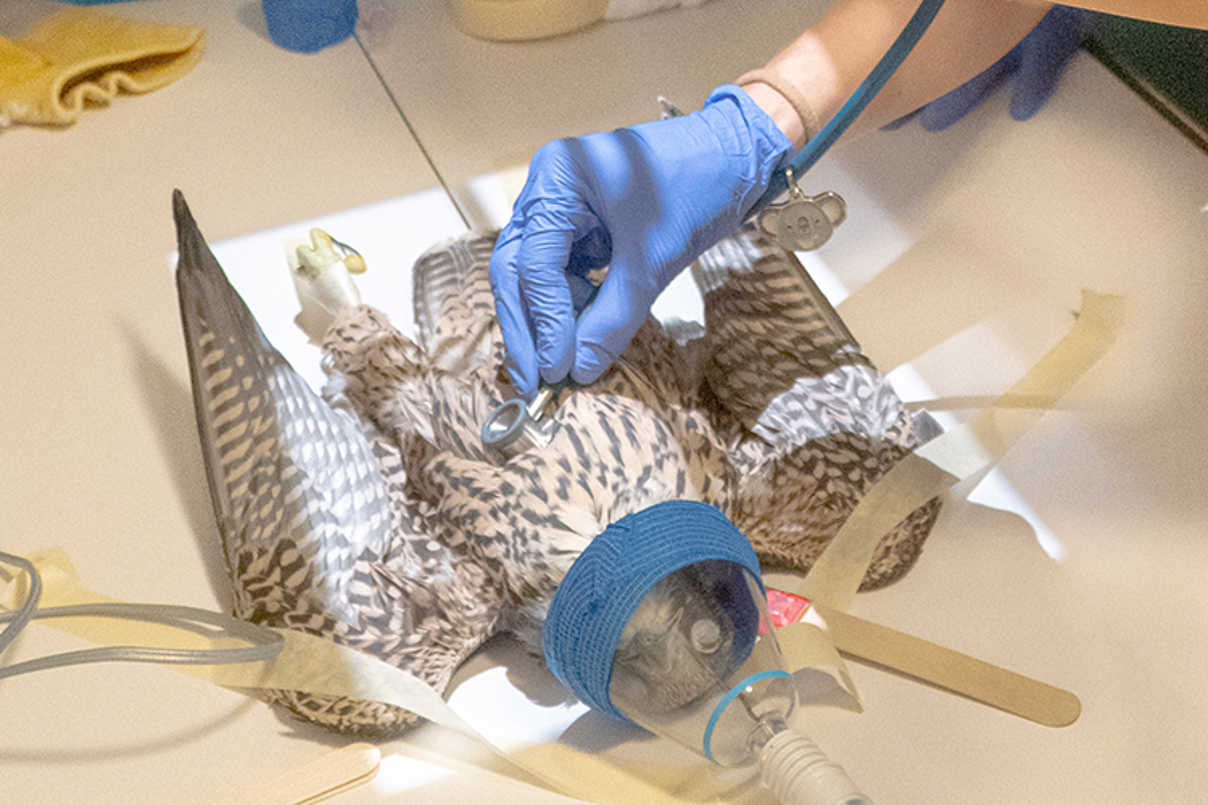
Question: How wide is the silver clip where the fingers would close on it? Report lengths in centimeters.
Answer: 3.9

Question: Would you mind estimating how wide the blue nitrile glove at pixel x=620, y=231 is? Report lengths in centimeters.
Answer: 8.0

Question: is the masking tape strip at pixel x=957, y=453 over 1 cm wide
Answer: yes

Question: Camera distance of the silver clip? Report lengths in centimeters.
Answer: 54.3

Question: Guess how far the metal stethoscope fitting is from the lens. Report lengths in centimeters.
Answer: 49.8

